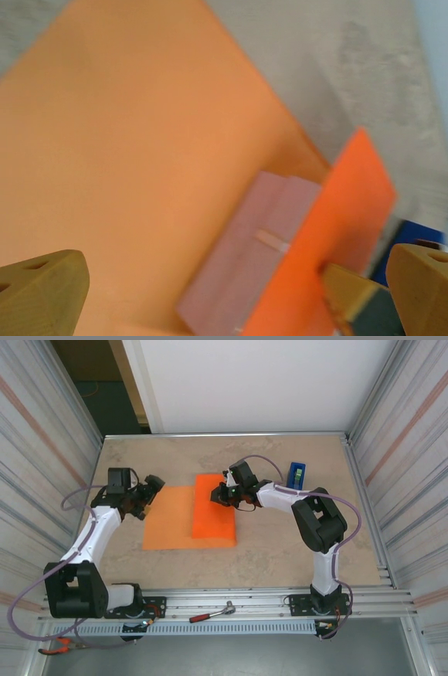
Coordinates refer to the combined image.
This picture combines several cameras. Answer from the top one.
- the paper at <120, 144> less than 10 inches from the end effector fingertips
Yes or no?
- Yes.
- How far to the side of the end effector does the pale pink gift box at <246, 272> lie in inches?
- Right 0.4 inches.
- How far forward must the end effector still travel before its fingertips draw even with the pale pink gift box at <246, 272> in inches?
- Roughly 4.0 inches.
